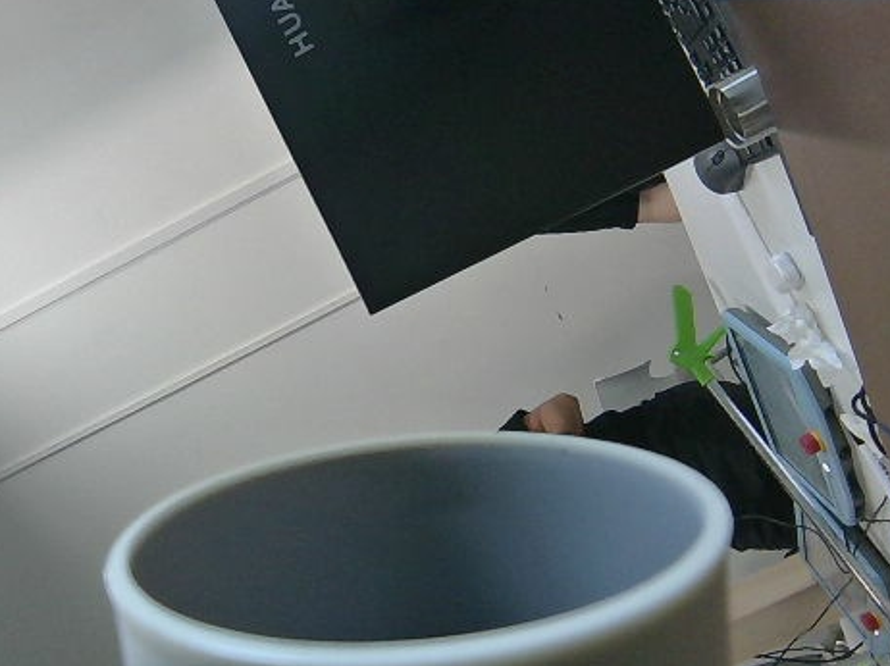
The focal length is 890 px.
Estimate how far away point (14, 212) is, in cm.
267.2
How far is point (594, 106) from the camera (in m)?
0.712
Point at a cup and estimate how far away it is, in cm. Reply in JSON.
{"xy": [455, 611], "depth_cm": 15.9}
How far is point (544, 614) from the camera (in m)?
0.152
